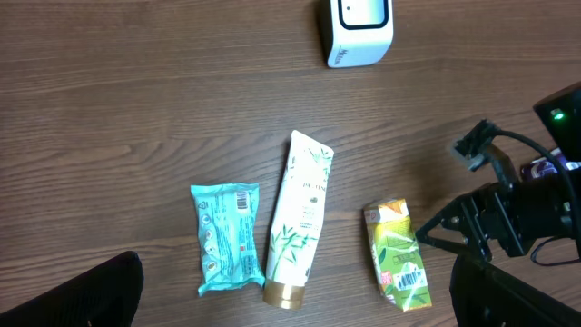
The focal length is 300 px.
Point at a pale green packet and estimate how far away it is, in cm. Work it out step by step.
Pixel: (227, 203)
Endpoints: (224, 185), (232, 289)
Size in pixels = √((232 - 224)² + (289 - 185)²) = 104 px
Actual size ≈ 12.6 cm
Distance = focal length × actual size / size in pixels = 300 × 12.6 / 104 = 36.3 cm
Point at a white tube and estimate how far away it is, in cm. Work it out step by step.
Pixel: (297, 222)
Endpoints: (279, 306), (315, 141)
Size in pixels = √((315 - 279)² + (306 - 141)²) = 169 px
Actual size ≈ 20.8 cm
Distance = focal length × actual size / size in pixels = 300 × 20.8 / 169 = 36.9 cm
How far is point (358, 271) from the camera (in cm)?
39.9
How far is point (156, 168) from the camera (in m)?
0.381
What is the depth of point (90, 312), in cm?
7.4
